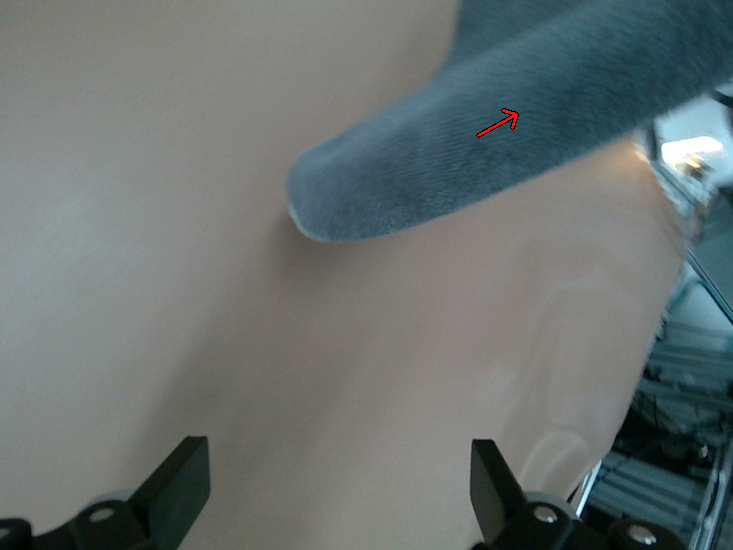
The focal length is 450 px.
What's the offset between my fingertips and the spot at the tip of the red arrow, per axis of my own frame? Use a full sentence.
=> The displacement from the fingertips to the spot at the tip of the red arrow in the end-effector frame is 8.8 cm to the right, 14.3 cm up and 8.3 cm forward.
